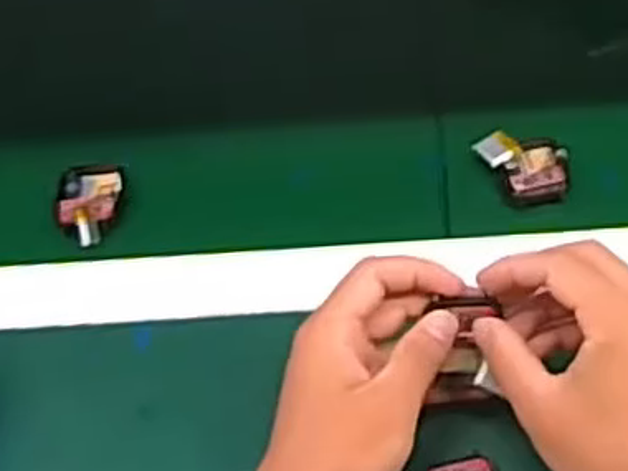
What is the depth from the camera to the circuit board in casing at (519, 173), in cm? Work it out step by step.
Edges: (472, 153), (568, 153)
Physical size across the line of sight ~ 5.5 cm
Apparent size = 568 - 472 = 96 px
Focal length ~ 1050 px
Depth = focal length * physical size / apparent size = 1050 * 5.5 / 96 = 60.2 cm
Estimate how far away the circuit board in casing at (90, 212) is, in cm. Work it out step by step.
Edges: (90, 166), (90, 248)
Physical size across the line of sight ~ 4.7 cm
Apparent size = 248 - 166 = 82 px
Depth = focal length * physical size / apparent size = 1050 * 4.7 / 82 = 60.2 cm
